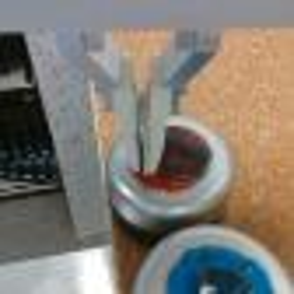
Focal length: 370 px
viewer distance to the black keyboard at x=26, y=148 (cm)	173.7
